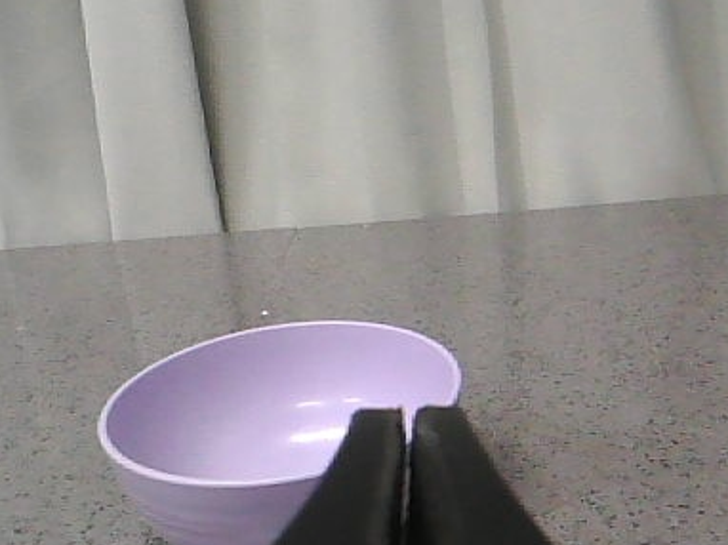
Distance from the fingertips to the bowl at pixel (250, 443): 29 cm.
